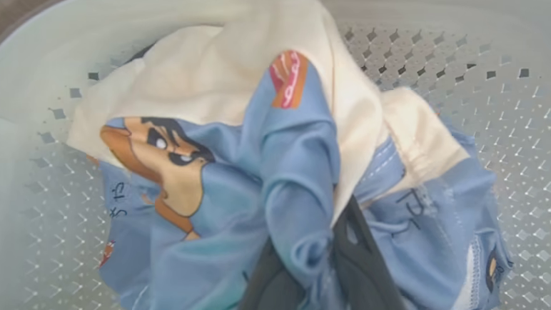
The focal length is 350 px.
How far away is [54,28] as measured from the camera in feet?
0.697

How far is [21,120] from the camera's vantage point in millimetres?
232

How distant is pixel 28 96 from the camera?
0.233m

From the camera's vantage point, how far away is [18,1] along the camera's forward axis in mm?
189

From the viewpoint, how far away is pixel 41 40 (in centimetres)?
21.8

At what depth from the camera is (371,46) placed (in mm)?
190

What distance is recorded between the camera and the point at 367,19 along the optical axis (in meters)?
0.179

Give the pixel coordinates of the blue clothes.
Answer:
(200, 199)
